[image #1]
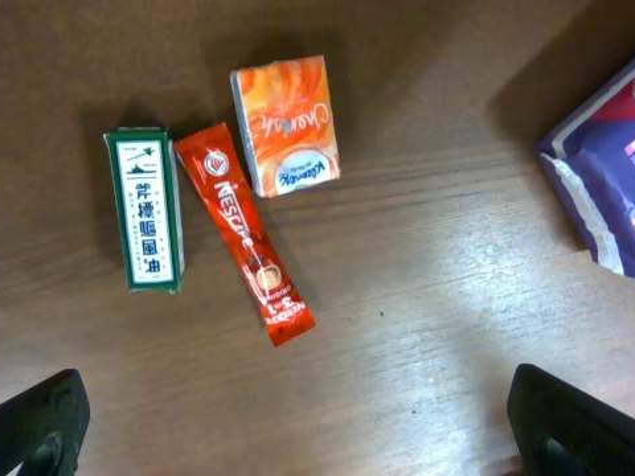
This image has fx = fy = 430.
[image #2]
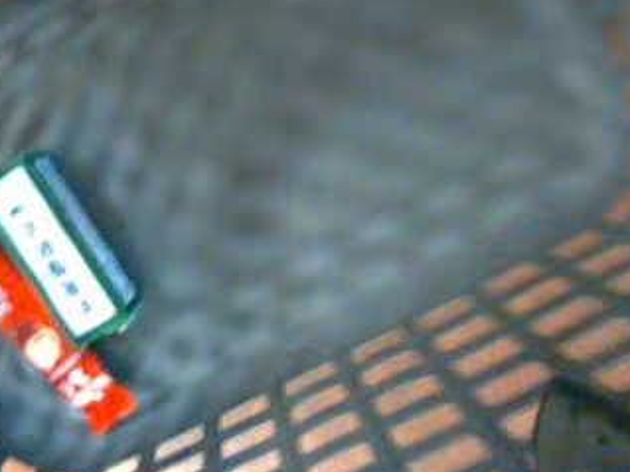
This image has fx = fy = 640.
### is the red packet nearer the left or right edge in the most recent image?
left

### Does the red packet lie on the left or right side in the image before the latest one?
left

